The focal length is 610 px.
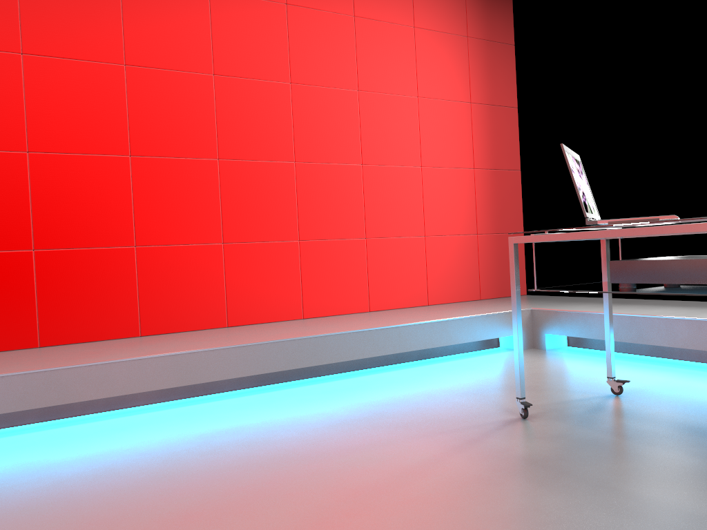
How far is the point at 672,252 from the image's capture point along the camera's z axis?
3849mm

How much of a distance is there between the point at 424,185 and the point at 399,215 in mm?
318

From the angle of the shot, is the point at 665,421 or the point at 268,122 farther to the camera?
the point at 268,122

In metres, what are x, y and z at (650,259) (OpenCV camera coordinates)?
(1.00, -0.02, 2.05)

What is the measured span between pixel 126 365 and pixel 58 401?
0.29 meters

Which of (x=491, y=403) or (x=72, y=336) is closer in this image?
(x=491, y=403)

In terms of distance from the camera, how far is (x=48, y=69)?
317cm

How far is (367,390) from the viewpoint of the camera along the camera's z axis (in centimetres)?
287

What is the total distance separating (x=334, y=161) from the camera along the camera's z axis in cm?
403

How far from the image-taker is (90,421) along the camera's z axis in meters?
2.57

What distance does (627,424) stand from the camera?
6.97ft

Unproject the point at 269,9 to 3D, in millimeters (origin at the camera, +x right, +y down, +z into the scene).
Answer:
(-522, -1593, 3812)

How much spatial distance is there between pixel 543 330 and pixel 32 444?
9.16 ft

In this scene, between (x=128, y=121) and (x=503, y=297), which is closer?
(x=128, y=121)

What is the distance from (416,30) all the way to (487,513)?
371 cm

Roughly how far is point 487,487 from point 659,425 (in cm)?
84

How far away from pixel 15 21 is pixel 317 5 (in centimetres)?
178

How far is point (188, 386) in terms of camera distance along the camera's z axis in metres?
2.92

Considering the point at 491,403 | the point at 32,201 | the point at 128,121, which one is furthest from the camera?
the point at 128,121

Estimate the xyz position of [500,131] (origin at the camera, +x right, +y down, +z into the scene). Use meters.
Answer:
(1.15, -1.05, 4.80)

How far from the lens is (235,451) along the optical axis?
2.05m

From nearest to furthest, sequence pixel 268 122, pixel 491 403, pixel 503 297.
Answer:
pixel 491 403
pixel 268 122
pixel 503 297

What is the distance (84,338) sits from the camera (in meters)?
3.24
